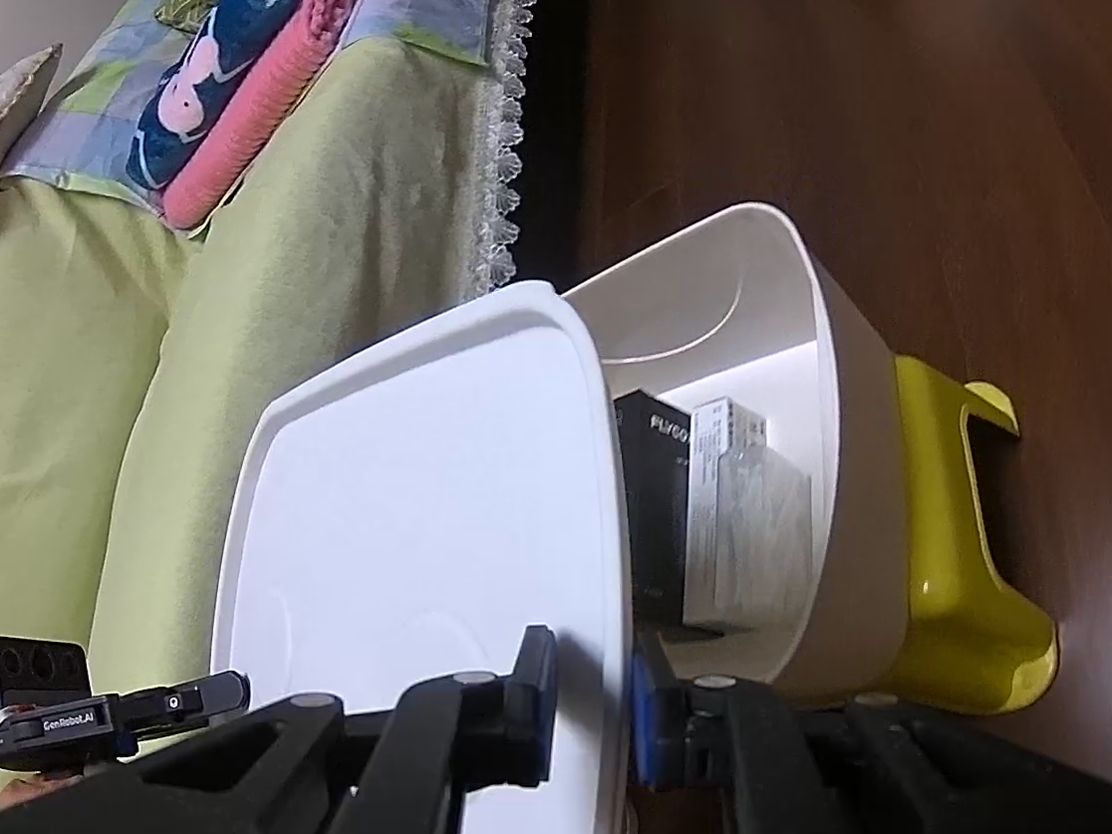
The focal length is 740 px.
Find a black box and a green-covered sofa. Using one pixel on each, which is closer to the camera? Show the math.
Black box: pixel (657, 508), depth ≈ 39.6 cm
Green-covered sofa: pixel (29, 389), depth ≈ 91.4 cm
Depths: 39.6 < 91.4
Closer: black box
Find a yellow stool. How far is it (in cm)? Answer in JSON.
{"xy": [975, 588], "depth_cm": 34.6}
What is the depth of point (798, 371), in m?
0.43
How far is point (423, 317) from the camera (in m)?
0.75
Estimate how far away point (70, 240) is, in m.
1.00
